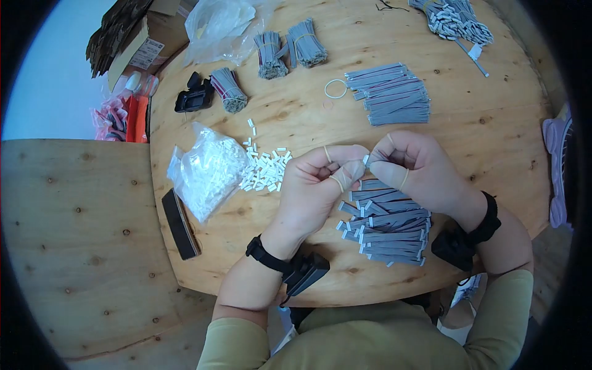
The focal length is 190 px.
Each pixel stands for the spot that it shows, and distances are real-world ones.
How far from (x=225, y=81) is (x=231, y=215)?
0.238 m

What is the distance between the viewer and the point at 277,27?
0.922 feet

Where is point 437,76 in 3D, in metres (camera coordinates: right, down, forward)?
(0.219, -0.153, 0.183)

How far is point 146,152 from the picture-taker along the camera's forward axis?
447 mm

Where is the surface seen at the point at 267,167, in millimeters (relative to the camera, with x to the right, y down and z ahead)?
(-33, -19, 286)

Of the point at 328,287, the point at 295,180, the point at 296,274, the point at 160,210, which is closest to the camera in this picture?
the point at 295,180

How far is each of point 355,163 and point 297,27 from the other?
0.238 m

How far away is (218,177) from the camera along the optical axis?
0.284 metres

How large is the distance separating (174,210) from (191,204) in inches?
4.08

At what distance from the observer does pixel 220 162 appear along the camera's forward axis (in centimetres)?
28.2

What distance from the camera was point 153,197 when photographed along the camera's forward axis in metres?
0.442

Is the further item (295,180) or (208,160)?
(208,160)

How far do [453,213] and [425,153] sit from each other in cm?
6.8

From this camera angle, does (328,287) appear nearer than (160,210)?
Yes

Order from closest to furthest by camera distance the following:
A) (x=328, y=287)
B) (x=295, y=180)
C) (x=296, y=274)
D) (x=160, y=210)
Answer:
(x=295, y=180), (x=296, y=274), (x=328, y=287), (x=160, y=210)

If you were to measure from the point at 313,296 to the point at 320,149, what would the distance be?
23.4cm

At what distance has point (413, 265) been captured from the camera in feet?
0.675

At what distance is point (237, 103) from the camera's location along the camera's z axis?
0.290 meters

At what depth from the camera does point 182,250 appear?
373 mm

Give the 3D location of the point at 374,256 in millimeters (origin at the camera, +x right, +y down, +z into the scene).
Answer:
(116, 105, 225)

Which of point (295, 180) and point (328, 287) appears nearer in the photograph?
point (295, 180)

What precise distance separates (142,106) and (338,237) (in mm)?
694

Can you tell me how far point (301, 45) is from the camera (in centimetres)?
23.3
